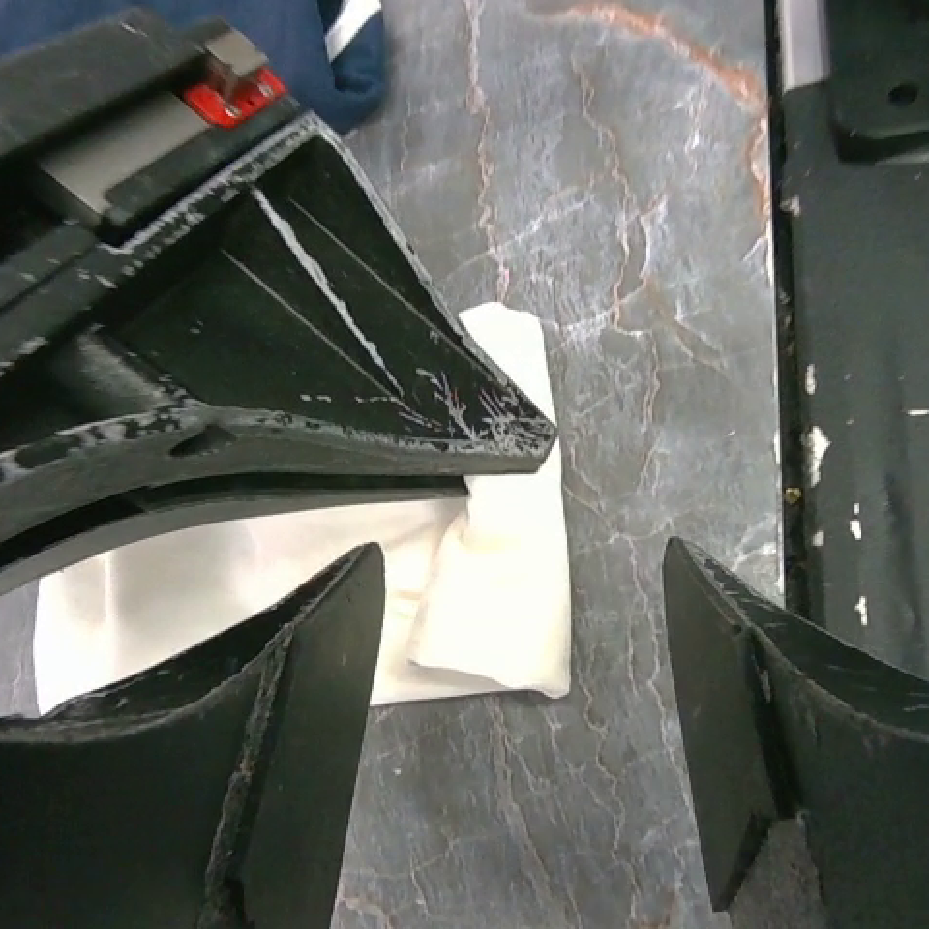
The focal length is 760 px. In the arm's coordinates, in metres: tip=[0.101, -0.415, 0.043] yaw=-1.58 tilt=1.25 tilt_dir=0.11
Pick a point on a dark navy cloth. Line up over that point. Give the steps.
Dark navy cloth: at (341, 88)
Where the gripper would land: (567, 588)
Gap right in the image ≈ -0.061 m
Gap up in the image ≈ 0.154 m
Image right, in the arm's axes = (cos(yaw), sin(yaw)) = (cos(-1.58), sin(-1.58)) = (-0.009, -1.000)
Image up, in the arm's axes = (-sin(yaw), cos(yaw)) = (1.000, -0.009)
Move = gap right × image right + gap up × image up = -0.061 × (-0.009, -1.000) + 0.154 × (1.000, -0.009) = (0.155, 0.060) m
Goal = tip + move = (0.101, -0.415) + (0.155, 0.060) = (0.256, -0.355) m
Distance to move = √(0.155² + 0.060²) = 0.166 m
Lined up before moving (within 0.02 m)? 0.166 ≥ 0.02, so no
